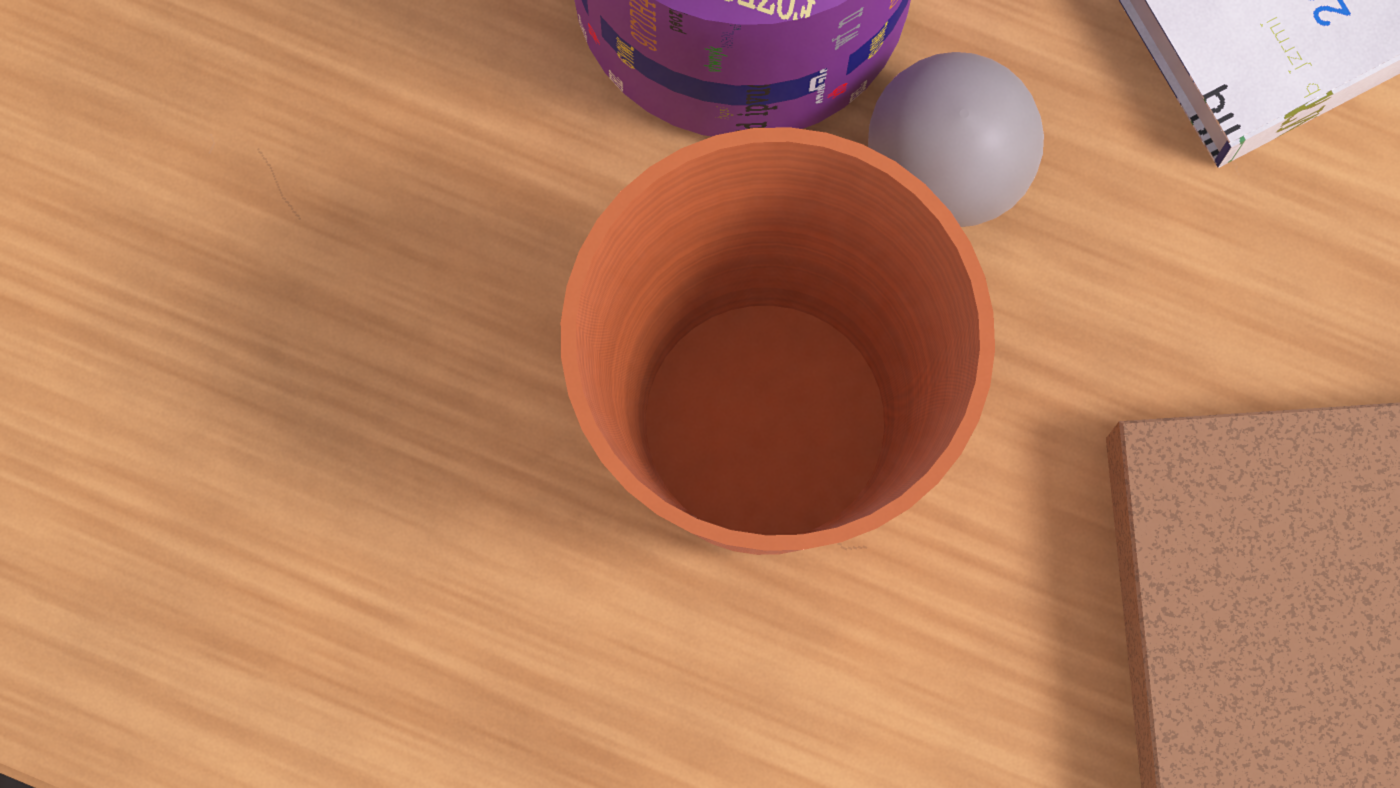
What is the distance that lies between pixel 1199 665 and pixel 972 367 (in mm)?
99

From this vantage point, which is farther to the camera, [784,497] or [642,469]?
[784,497]

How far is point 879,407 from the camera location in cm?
64.1

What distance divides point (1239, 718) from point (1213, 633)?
1.9 cm

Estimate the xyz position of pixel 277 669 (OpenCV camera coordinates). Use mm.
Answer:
(-95, 62, 631)

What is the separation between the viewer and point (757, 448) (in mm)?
639

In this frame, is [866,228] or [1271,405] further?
[1271,405]

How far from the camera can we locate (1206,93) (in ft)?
2.107

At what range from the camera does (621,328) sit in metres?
0.598

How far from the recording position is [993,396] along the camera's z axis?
646 millimetres

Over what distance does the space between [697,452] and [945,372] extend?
78 mm

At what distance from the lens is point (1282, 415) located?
623 millimetres

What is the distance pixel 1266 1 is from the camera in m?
0.647

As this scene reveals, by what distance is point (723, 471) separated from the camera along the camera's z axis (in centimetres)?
63.7

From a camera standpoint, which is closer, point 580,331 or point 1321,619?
point 580,331

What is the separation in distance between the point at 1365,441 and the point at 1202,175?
0.077m

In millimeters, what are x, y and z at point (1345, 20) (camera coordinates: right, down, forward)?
(149, -86, 646)
